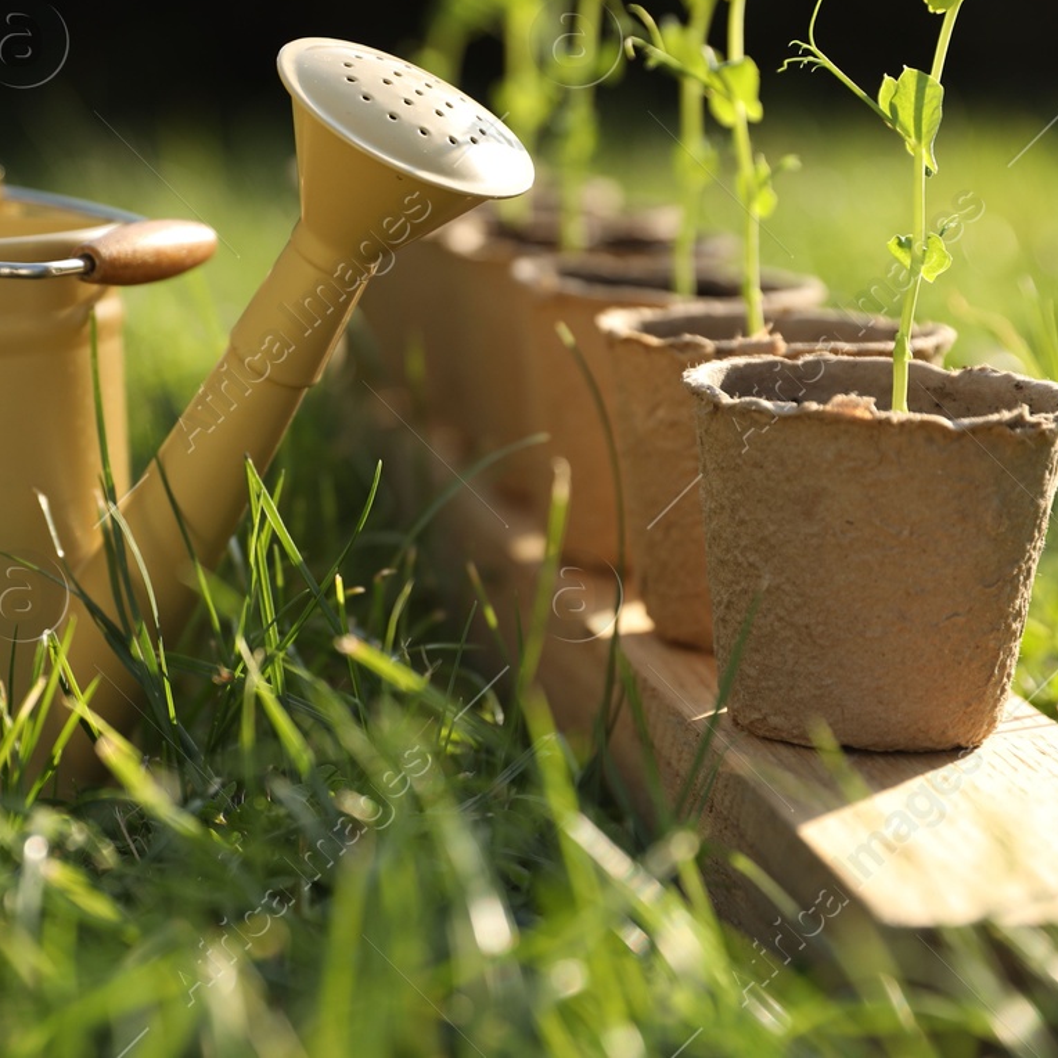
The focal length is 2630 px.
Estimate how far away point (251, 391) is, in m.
0.58
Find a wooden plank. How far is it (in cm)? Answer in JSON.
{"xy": [848, 806], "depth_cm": 50.1}
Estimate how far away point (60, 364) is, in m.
0.59
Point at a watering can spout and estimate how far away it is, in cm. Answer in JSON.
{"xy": [317, 277], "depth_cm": 56.5}
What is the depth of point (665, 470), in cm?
60.5
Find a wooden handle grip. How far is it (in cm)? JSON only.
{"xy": [147, 249], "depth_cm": 58.0}
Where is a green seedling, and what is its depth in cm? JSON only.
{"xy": [922, 105], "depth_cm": 51.4}
